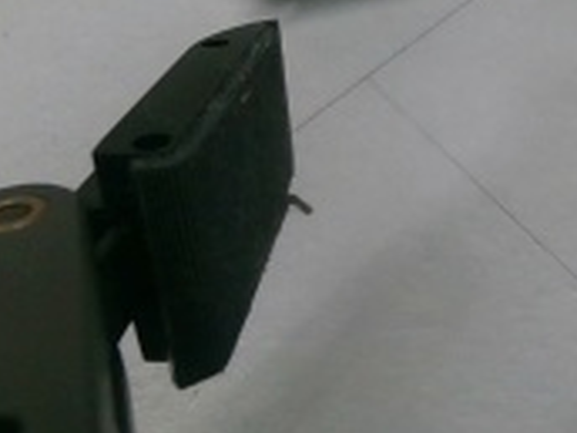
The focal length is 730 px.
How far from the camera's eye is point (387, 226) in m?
0.14

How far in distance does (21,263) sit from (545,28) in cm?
12.5

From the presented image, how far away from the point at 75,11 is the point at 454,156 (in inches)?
3.72

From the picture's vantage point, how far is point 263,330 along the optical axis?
0.14 m

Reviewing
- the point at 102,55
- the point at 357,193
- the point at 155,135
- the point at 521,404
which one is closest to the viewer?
the point at 155,135

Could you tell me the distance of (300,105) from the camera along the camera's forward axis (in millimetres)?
159

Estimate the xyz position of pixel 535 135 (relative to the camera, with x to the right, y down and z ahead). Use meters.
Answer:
(0.052, -0.017, 0.147)

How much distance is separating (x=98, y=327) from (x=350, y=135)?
0.310 feet

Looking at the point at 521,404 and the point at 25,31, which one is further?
the point at 25,31

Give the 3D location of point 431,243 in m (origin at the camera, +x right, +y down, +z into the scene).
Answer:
(0.028, 0.005, 0.142)

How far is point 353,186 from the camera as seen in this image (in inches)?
5.88

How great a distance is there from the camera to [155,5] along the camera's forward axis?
17.6 centimetres

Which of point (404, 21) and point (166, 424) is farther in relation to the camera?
point (404, 21)

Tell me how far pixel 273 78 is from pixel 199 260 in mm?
33

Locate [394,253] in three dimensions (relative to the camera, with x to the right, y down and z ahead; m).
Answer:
(0.021, 0.007, 0.142)

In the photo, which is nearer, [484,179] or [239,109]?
[239,109]

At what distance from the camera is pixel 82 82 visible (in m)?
0.17

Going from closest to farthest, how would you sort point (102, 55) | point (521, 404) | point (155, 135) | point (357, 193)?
point (155, 135), point (521, 404), point (357, 193), point (102, 55)

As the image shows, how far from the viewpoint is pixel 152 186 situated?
0.08m

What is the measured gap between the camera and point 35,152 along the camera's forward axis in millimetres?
165

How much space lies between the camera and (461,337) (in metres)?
0.13

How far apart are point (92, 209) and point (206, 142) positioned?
0.045 ft

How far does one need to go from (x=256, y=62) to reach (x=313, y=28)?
0.07 meters
